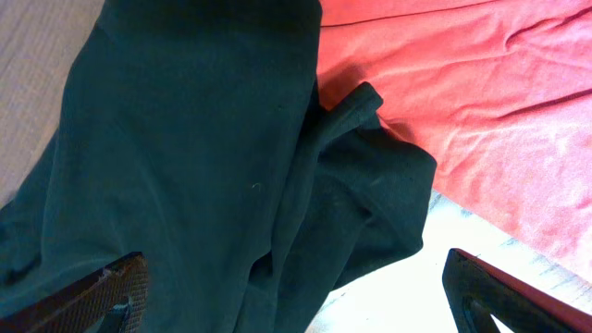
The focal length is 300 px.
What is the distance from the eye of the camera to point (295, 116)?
21.4 centimetres

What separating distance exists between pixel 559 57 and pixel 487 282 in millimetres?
197

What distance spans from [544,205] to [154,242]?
319mm

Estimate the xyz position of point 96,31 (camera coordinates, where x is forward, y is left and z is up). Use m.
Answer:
(0.235, 0.155, 0.105)

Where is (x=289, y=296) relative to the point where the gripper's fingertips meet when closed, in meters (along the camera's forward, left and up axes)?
(0.156, 0.003, -0.075)

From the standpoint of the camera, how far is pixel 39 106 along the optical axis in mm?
265

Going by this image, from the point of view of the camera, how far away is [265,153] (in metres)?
0.227

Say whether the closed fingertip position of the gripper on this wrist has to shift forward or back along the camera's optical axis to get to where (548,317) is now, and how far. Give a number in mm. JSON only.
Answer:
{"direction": "back", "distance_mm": 37}

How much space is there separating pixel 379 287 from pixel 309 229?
0.082 metres

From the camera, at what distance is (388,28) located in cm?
20.3

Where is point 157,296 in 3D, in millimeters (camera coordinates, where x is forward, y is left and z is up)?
(291, 132, -128)

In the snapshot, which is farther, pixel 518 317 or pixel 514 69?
pixel 514 69

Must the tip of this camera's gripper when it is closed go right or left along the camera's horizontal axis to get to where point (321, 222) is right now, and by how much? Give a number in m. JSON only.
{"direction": "right", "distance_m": 0.022}

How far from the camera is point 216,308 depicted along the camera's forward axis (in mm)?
280

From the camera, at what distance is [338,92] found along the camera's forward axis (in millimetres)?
220

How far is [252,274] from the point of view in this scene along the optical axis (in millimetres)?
253

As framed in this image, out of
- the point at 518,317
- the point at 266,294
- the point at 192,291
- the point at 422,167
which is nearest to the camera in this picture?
the point at 518,317

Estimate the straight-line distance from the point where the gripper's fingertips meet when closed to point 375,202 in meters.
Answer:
0.129

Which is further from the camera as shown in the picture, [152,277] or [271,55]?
[152,277]

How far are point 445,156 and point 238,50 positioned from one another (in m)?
0.169

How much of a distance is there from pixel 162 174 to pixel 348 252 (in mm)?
169

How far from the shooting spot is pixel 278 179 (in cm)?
22.4

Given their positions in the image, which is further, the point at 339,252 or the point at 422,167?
the point at 339,252

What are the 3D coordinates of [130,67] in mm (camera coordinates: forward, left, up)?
(238, 130, 78)

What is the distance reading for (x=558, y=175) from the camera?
0.681ft

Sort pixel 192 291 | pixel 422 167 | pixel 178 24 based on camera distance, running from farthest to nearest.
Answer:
pixel 192 291 > pixel 178 24 > pixel 422 167

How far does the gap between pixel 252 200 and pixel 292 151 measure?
0.183 feet
